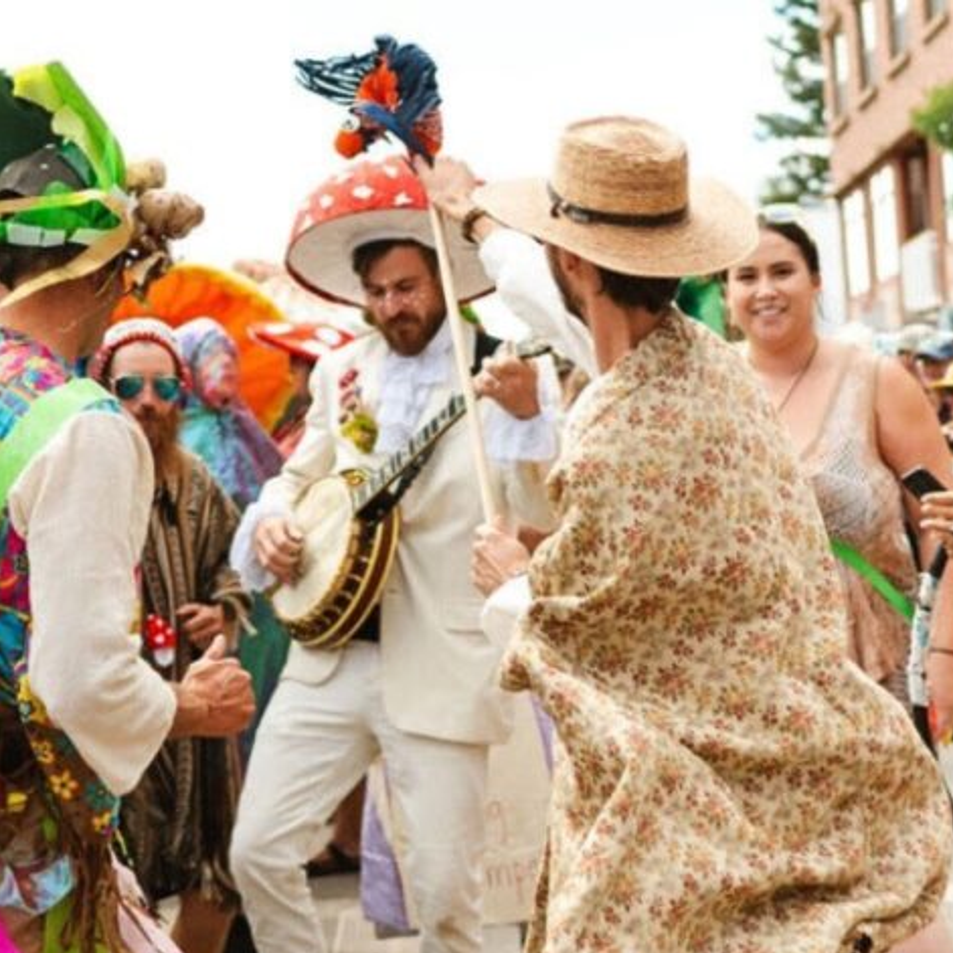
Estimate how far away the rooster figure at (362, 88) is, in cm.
456.6
